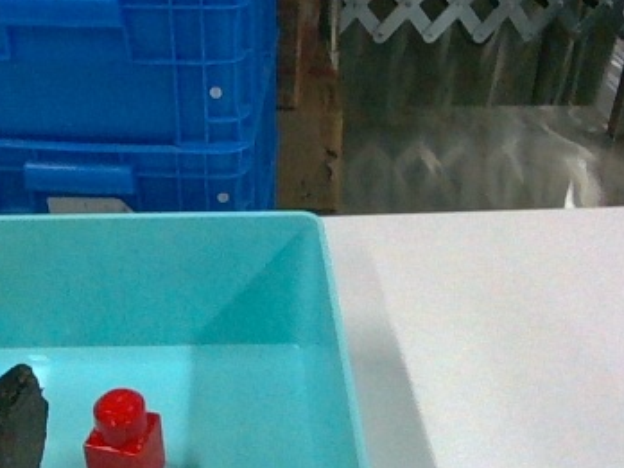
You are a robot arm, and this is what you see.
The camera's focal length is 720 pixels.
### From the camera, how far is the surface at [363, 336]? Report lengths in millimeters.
The camera is separated from the surface at [363, 336] by 509 millimeters.

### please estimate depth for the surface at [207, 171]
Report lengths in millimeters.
From the lens, the surface at [207, 171] is about 669 millimeters away.

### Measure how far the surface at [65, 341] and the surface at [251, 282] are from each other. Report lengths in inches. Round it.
The surface at [65, 341] and the surface at [251, 282] sit about 5 inches from each other.

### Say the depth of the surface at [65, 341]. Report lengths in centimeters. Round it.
Measured from the camera, the surface at [65, 341] is 48 centimeters away.

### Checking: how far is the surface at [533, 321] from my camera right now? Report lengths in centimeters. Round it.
Looking through the camera, the surface at [533, 321] is about 54 centimeters away.

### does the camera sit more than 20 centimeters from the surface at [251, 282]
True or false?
true

